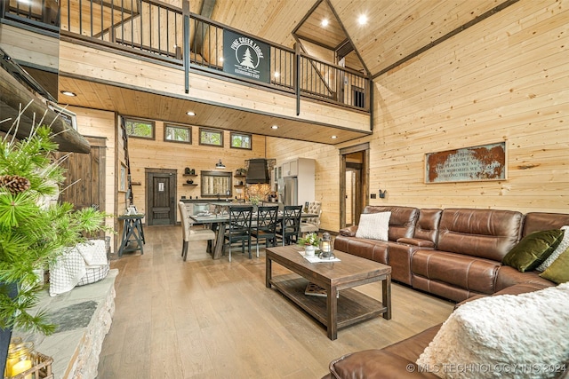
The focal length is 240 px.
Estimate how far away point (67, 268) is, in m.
1.860
